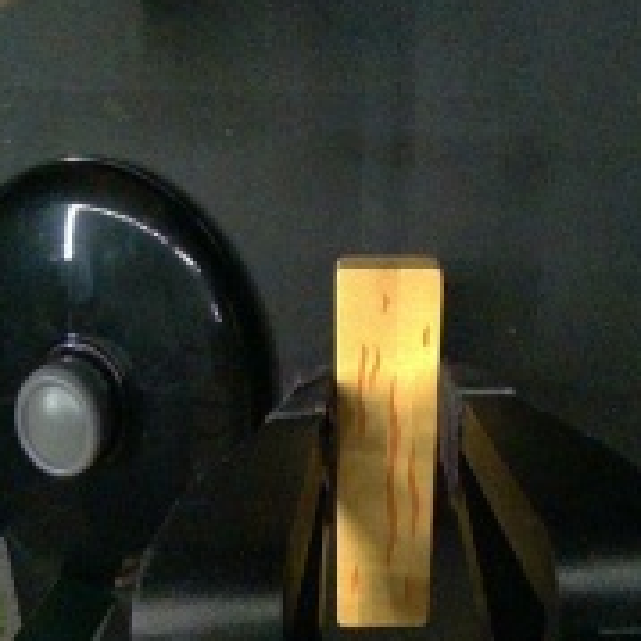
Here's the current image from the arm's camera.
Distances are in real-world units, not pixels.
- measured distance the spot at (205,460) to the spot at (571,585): 13.9 cm
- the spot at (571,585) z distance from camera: 6.9 cm
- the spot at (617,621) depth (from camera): 6.9 cm
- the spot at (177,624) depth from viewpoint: 7.2 cm
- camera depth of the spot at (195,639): 7.2 cm
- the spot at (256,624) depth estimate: 7.1 cm
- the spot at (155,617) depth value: 7.2 cm
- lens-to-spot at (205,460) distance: 18.9 cm
